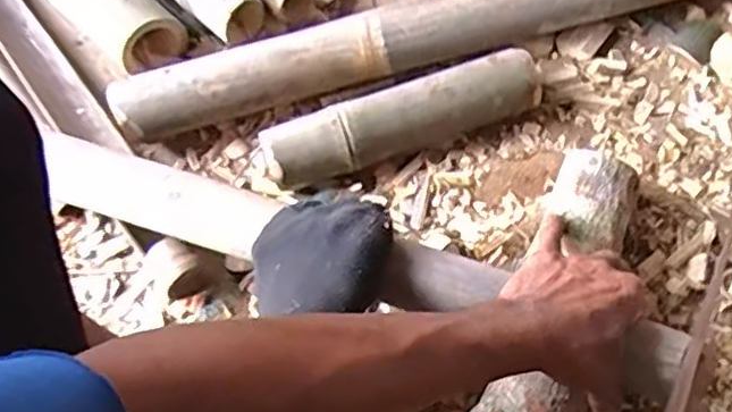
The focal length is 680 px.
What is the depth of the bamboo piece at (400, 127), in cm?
64.7
